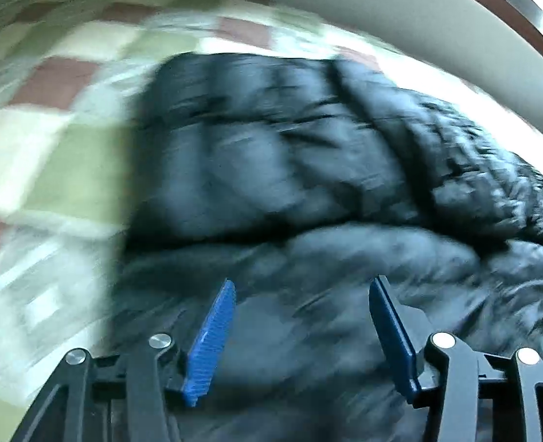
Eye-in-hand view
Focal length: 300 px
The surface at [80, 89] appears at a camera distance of 232 millimetres.
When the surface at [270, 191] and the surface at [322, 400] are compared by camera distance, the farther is the surface at [270, 191].
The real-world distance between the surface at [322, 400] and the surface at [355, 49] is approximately 550 millimetres.
